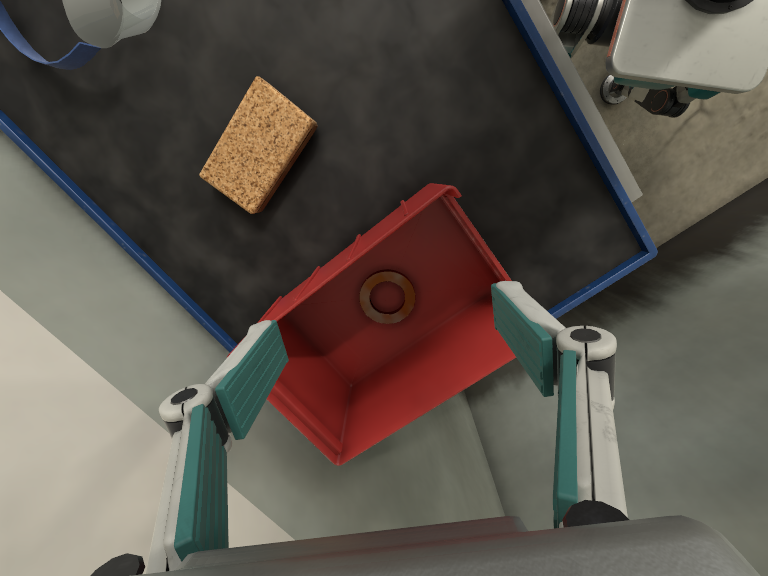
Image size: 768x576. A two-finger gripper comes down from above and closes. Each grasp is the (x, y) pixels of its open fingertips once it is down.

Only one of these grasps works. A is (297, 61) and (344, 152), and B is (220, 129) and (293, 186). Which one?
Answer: B

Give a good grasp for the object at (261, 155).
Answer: [[226, 122], [298, 177]]

